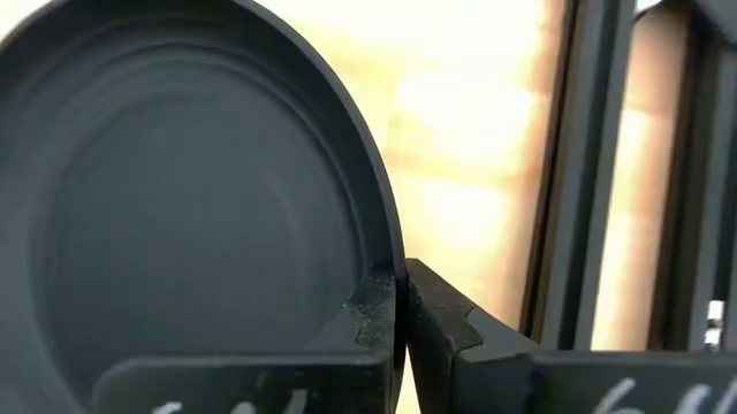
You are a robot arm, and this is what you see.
Q1. Which is nearest the camera out of the spot at pixel (113, 24) and the spot at pixel (430, 175)? Use a full sentence.
A1. Out of the spot at pixel (113, 24) and the spot at pixel (430, 175), closest to the camera is the spot at pixel (113, 24).

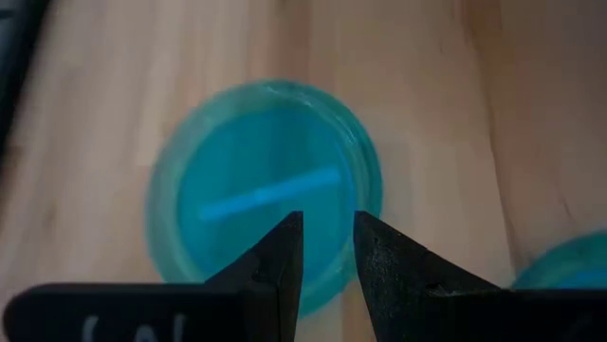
Q2. Which is nearest the camera out of the spot at pixel (515, 263) and the spot at pixel (38, 263)? Use a full sentence.
A2. Out of the spot at pixel (515, 263) and the spot at pixel (38, 263), closest to the camera is the spot at pixel (515, 263).

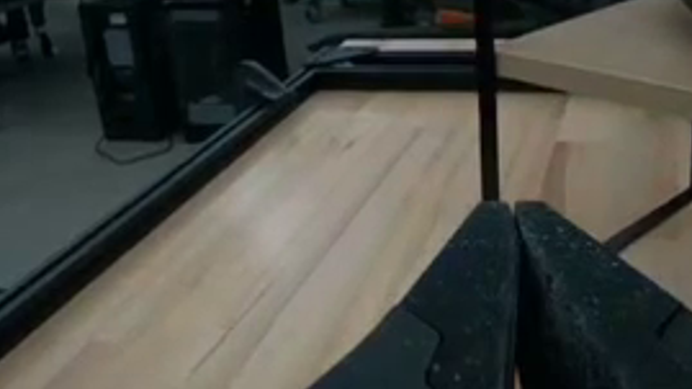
Q3. Which is nearest the camera out of the spot at pixel (34, 145) and the spot at pixel (675, 356)? Use a full sentence.
A3. Out of the spot at pixel (34, 145) and the spot at pixel (675, 356), closest to the camera is the spot at pixel (675, 356).

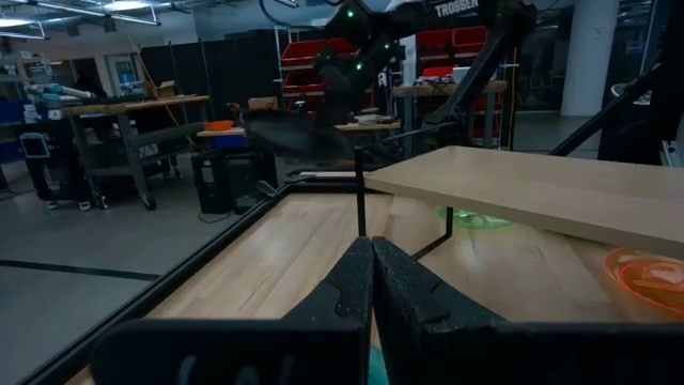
Q4. Which is nearest the camera out of the spot at pixel (281, 52) and the spot at pixel (66, 268)? Use a full sentence.
A4. Out of the spot at pixel (281, 52) and the spot at pixel (66, 268), closest to the camera is the spot at pixel (66, 268).

